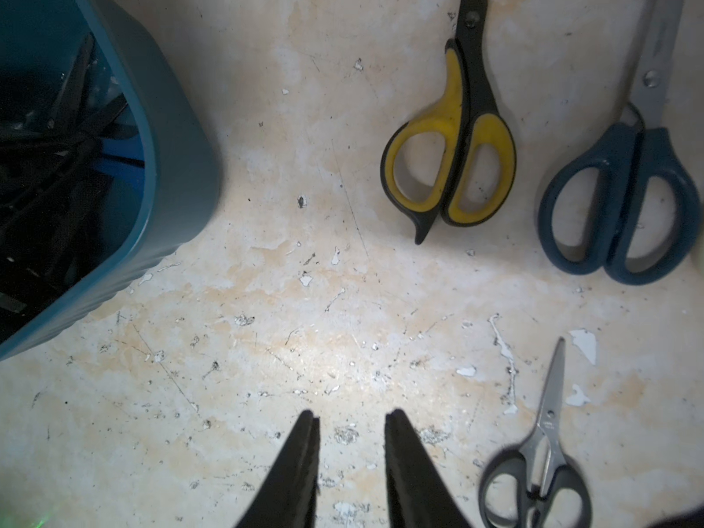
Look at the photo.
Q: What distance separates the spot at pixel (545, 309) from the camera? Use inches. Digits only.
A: 6.6
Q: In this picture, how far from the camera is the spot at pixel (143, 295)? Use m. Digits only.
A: 0.210
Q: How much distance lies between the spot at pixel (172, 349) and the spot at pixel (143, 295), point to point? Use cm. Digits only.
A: 4.3
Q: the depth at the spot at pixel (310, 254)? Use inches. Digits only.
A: 7.3
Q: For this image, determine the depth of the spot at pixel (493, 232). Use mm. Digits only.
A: 167
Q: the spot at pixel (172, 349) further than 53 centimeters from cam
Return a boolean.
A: False
